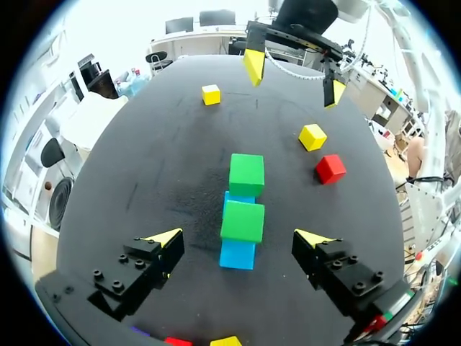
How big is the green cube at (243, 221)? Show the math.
Actual size: about 3.1 cm
Edges: (223, 219), (263, 224)
Size in the image = sqrt((263 - 223)^2 + (224 - 219)^2) = 40 px
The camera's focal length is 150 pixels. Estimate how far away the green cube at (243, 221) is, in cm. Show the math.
Depth = focal length * actual size / size in the image = 150 * 3.1 / 40 = 11.6 cm
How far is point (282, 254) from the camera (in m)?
0.151
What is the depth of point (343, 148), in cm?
24.2
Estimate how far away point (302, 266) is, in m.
0.079
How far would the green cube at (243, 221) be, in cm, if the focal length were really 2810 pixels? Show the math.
Depth = focal length * actual size / size in the image = 2810 * 3.1 / 40 = 217.8 cm
